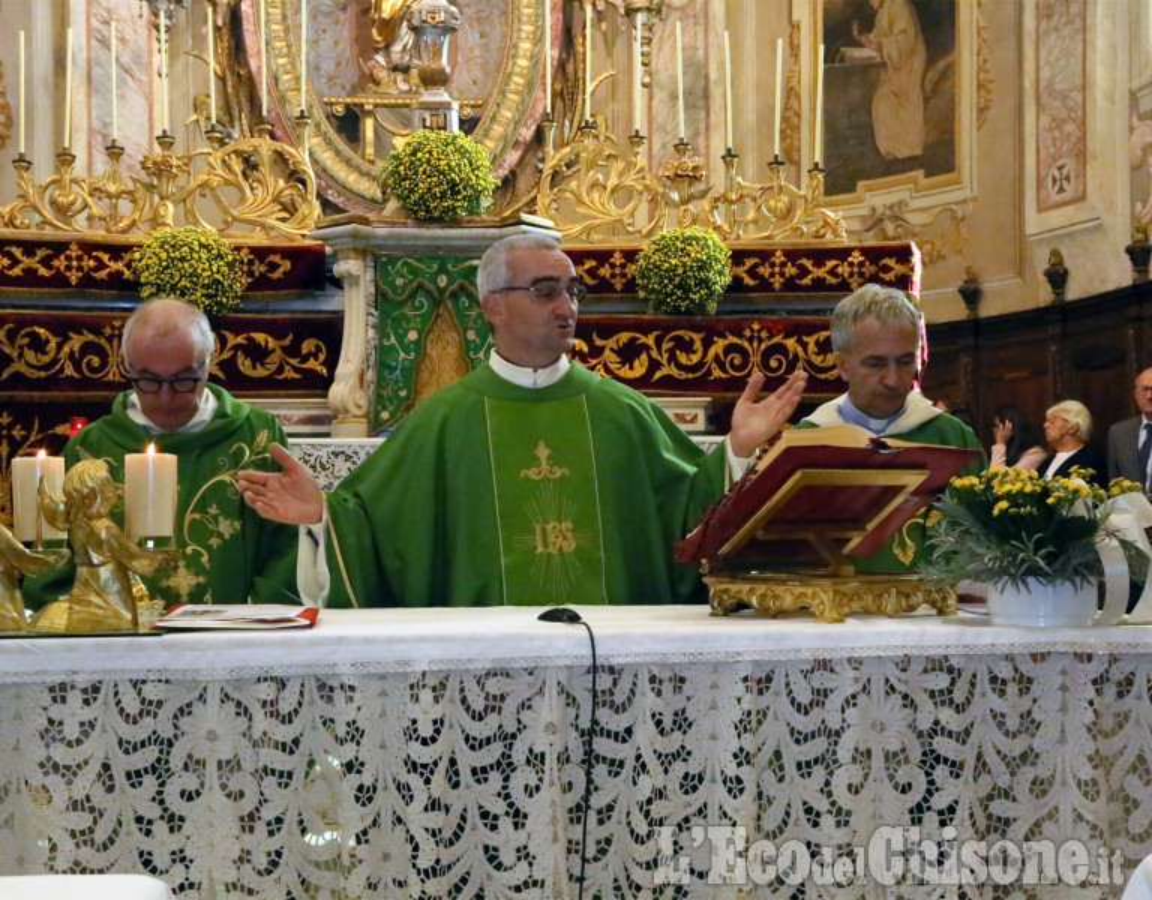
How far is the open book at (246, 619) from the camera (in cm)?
293.8
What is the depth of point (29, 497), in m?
2.969
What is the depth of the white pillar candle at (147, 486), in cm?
293.2
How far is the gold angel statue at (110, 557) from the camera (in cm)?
284.0
